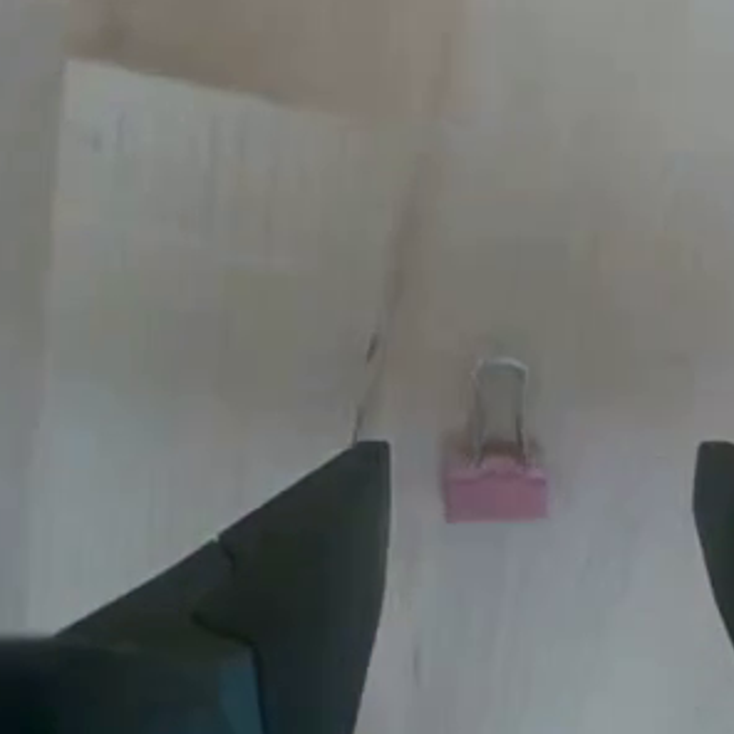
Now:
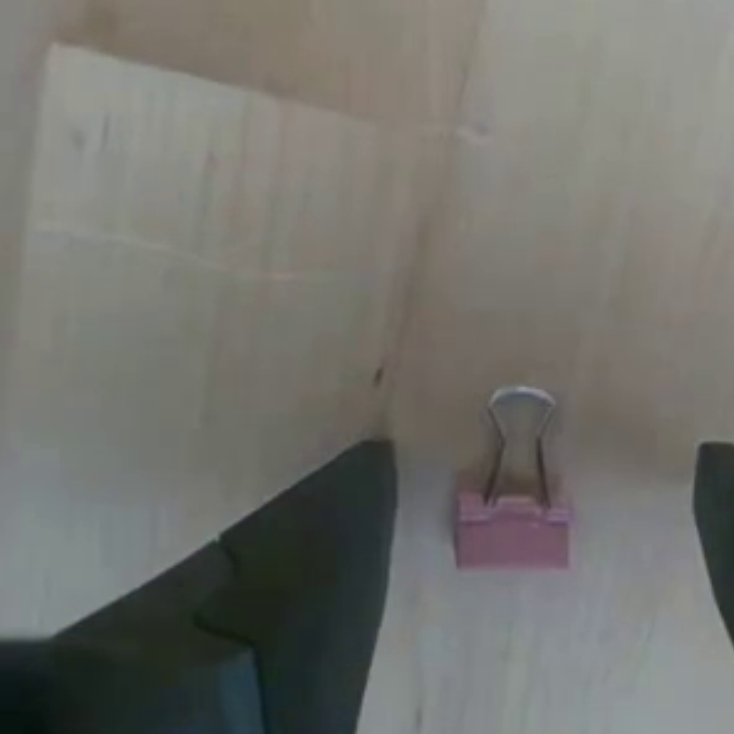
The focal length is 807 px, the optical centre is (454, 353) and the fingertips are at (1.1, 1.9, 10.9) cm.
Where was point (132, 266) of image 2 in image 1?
[147, 255]
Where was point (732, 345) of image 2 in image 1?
[692, 315]
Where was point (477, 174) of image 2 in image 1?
[454, 165]
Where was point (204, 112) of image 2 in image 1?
[207, 117]
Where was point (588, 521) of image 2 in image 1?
[566, 474]
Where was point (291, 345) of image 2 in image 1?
[292, 325]
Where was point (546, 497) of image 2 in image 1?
[526, 457]
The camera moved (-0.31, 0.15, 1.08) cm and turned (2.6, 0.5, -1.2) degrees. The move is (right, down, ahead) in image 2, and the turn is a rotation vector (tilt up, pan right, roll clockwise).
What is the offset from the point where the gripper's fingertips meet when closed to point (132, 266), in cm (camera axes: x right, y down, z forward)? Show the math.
Same point in image 1: (147, 255)
Lens distortion: small
With the camera's turn undone = (147, 255) rotated by (-2.6, -0.5, 1.2) degrees = (142, 285)
Parallax in y = 285 - 266 = 19 px
Pixels from centre = 285 - 353 = -68 px
Depth = (focal length * move down - pixels from centre * move ahead) / parallax = (807 * 0.15 - (-68) * 1.08) / 19 = (121.05 - (-73.44)) / 19 = 194.49 / 19 = 10.2 cm
Right of the camera = (x - centre x) * depth / focal length = (132 - 454) * 10.2 / 807 = -4.1 cm
Down from the camera = (y - centre y) * depth / focal length = (266 - 353) * 10.2 / 807 = -1.1 cm
From the fingertips = (right, down, depth) - fingertips = (-4.1, -1.1, 10.2) - (1.1, 1.9, 10.9) = (-5.2, -3.0, -0.7) cm
Is that point where the fingertips would close? no
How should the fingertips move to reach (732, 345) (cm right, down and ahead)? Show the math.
Same point in image 1: (692, 315)
Lens distortion: small
With the camera's turn undone = (692, 315) rotated by (-2.6, -0.5, 1.2) degrees = (684, 357)
Parallax in x = 684 - 732 = -48 px
Pixels from centre = 684 - 454 = 230 px
Depth = (focal length * move right - pixels from centre * move ahead) / parallax = (807 * (-0.31) - 230 * 1.08) / (-48) = (-250.17 - 248.4) / (-48) = -498.57 / (-48) = 10.4 cm
Right of the camera = (x - centre x) * depth / focal length = (732 - 454) * 10.4 / 807 = 3.6 cm
Down from the camera = (y - centre y) * depth / focal length = (345 - 353) * 10.4 / 807 = -0.1 cm
From the fingertips = (right, down, depth) - fingertips = (3.6, -0.1, 10.4) - (1.1, 1.9, 10.9) = (2.5, -2.0, -0.5) cm
Is that point where the fingertips would close? no
